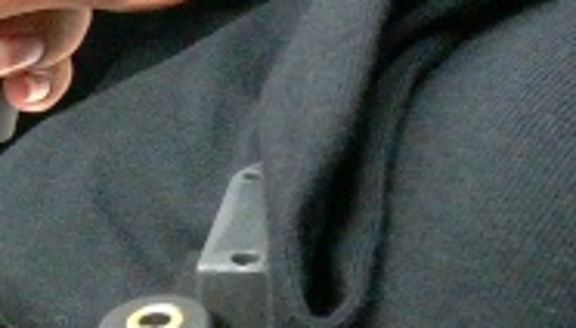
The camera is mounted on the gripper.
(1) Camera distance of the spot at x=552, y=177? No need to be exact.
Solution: roughly 3 in
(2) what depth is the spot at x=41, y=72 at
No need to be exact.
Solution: roughly 7 in
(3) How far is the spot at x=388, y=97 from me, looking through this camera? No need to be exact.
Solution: roughly 3 in
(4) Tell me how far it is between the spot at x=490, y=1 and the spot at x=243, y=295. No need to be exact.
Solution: roughly 2 in
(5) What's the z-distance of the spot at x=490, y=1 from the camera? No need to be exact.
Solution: roughly 3 in
